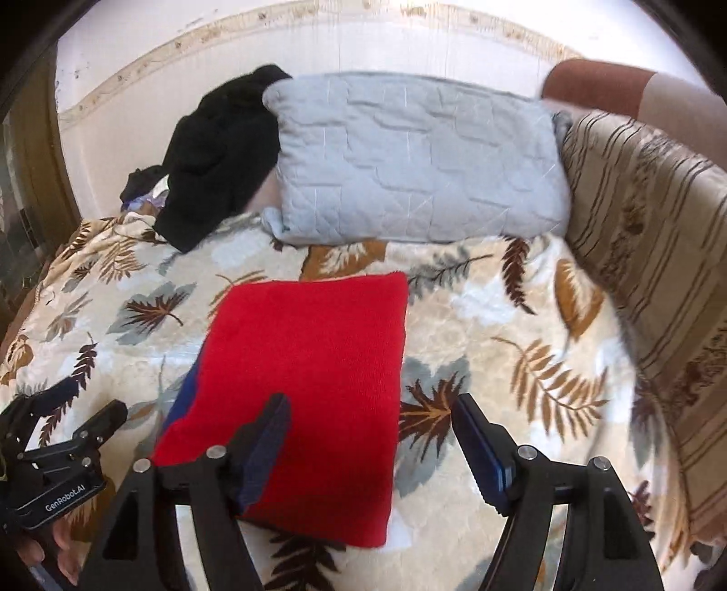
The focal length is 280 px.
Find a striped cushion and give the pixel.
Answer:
(649, 255)

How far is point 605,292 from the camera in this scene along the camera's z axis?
0.338 meters

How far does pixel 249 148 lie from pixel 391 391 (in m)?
0.540

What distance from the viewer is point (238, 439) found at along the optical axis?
7.7cm

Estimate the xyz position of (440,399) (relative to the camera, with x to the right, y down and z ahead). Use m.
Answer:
(0.073, 0.082, 0.269)

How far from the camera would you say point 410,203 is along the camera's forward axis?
1.314 feet

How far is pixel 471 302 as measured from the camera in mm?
341

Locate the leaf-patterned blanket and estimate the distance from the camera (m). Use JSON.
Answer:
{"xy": [522, 364], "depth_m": 0.285}

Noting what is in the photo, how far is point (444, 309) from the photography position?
34.3cm

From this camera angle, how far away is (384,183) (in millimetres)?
393

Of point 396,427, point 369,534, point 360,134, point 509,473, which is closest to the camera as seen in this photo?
point 509,473

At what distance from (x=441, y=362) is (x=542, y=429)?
0.138 metres

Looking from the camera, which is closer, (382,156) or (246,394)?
(246,394)

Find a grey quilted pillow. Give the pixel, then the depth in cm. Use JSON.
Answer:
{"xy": [418, 159], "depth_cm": 39.7}

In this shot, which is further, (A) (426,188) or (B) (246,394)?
(A) (426,188)

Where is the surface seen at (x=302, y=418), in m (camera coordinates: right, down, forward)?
(-0.051, 0.077, 0.203)

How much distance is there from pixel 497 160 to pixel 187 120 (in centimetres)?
79.1

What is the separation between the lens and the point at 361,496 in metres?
0.166

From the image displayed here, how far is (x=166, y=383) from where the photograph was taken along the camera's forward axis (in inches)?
10.15

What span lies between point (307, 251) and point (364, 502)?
368 mm
